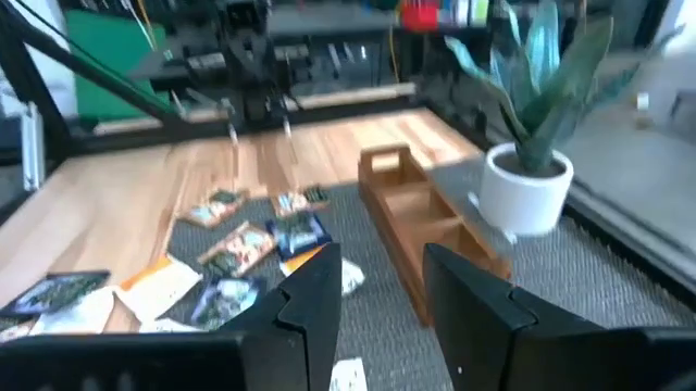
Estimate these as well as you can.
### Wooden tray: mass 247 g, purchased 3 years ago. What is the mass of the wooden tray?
247 g

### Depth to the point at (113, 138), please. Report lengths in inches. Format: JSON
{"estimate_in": 27.6}

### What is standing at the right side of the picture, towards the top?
It is a potted plant with long, pointed leaves.

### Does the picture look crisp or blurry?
Rather blurry

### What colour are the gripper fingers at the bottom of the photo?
The gripper fingers are black.

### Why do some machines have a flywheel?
A flywheel stores rotational energy and helps keep the machine's speed steady.

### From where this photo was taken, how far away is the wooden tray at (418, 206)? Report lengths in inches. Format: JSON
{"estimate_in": 17.5}

